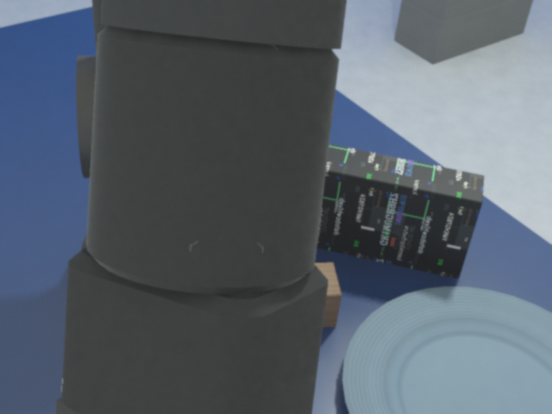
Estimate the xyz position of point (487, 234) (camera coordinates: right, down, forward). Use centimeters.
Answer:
(21.2, 2.7, 80.6)

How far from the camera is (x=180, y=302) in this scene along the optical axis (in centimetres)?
22.5

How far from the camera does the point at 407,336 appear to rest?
680 mm

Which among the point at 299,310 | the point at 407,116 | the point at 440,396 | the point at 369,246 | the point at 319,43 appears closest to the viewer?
the point at 319,43

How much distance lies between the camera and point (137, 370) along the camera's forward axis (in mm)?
236

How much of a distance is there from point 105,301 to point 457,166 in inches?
90.53

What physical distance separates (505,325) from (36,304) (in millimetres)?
404

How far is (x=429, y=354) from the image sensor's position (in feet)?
2.209

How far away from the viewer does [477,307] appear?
709mm

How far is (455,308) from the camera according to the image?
0.707m

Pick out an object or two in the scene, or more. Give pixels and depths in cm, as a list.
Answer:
- box (398, 210): 71.9 cm

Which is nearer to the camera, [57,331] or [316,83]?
[316,83]

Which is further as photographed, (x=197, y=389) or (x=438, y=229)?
(x=438, y=229)

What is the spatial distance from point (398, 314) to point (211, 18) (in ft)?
1.718

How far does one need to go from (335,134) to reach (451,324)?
0.303 m

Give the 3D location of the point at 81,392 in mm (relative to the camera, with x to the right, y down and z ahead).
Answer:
(-60, 57, 249)

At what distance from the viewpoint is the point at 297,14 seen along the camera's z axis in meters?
0.210

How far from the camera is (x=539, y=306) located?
2.402 ft
